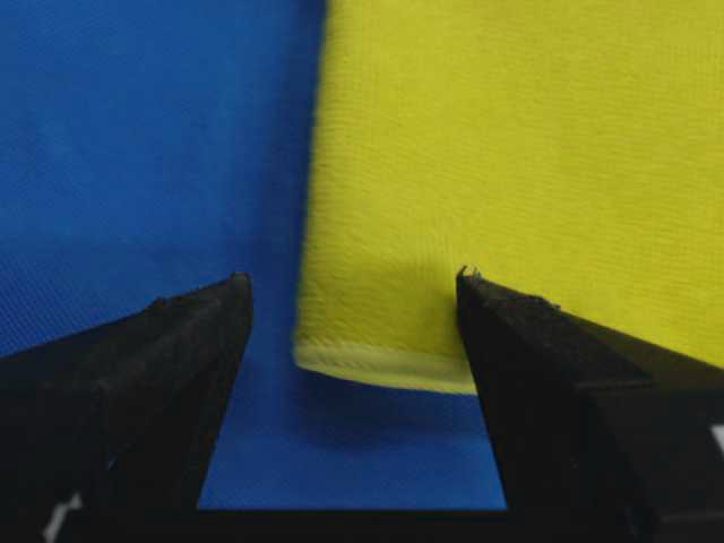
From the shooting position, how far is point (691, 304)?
171 mm

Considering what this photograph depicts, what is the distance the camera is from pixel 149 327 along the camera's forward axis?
4.34 inches

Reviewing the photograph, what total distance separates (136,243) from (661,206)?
5.10 inches

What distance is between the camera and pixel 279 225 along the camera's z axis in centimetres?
17.9

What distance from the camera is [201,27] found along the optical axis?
189mm

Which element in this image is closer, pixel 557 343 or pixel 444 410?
pixel 557 343

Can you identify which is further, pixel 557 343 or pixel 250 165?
pixel 250 165

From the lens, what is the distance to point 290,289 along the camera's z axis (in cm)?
17.6

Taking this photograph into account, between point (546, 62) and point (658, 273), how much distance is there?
59mm

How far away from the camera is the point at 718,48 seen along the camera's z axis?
0.183 meters

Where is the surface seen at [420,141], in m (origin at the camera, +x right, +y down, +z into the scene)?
(0.016, -0.029, 0.166)

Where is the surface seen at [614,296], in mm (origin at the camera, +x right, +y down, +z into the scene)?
(63, 7, 171)

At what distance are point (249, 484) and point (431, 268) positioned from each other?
0.218 ft

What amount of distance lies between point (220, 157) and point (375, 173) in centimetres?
4.5

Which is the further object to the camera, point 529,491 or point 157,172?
point 157,172

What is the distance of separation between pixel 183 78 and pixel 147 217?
0.038m

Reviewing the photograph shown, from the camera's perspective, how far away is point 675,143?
17.8 cm

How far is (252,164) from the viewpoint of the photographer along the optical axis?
18.2 centimetres

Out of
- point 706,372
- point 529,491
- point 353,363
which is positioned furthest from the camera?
point 353,363

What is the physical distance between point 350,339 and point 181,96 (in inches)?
3.22

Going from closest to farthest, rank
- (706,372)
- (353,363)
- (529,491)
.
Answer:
(706,372), (529,491), (353,363)

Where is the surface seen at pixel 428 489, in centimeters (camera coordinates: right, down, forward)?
(1.9, 5.2, 16.8)

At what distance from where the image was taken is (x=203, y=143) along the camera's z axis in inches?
7.21
